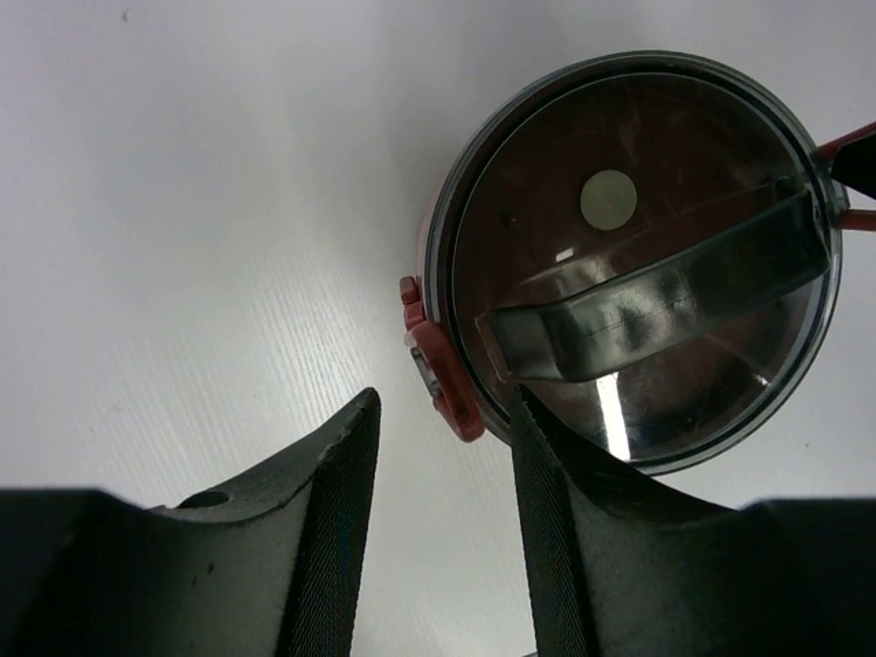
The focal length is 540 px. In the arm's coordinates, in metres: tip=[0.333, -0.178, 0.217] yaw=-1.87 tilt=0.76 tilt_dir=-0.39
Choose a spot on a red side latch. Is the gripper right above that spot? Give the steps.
Red side latch: at (444, 368)
Where the gripper would land: (436, 384)
Gap right in the picture ≈ 0.003 m
Gap up in the picture ≈ 0.005 m
Picture right, in the arm's axes = (cos(yaw), sin(yaw)) = (cos(-1.87), sin(-1.87)) = (-0.295, -0.956)
Picture up, in the arm's axes = (-sin(yaw), cos(yaw)) = (0.956, -0.295)
Move = gap right · picture right + gap up · picture up = 0.003 · (-0.295, -0.956) + 0.005 · (0.956, -0.295) = (0.004, -0.004) m
Target = tip + move = (0.333, -0.178) + (0.004, -0.004) = (0.337, -0.182) m
Distance to move = √(0.004² + (-0.004)²) = 0.006 m
Lined up (within 0.02 m)? 0.006 < 0.02, so yes
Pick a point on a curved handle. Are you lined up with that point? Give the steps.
Curved handle: at (659, 293)
Where the gripper would land: (436, 384)
Gap right in the picture ≈ 0.058 m
Gap up in the picture ≈ 0.029 m
Picture right, in the arm's axes = (cos(yaw), sin(yaw)) = (cos(-1.87), sin(-1.87)) = (-0.295, -0.956)
Picture up, in the arm's axes = (-sin(yaw), cos(yaw)) = (0.956, -0.295)
Move = gap right · picture right + gap up · picture up = 0.058 · (-0.295, -0.956) + 0.029 · (0.956, -0.295) = (0.011, -0.064) m
Target = tip + move = (0.333, -0.178) + (0.011, -0.064) = (0.344, -0.242) m
Distance to move = √(0.011² + (-0.064)²) = 0.065 m
Lined up (within 0.02 m)? 0.065 ≥ 0.02, so no
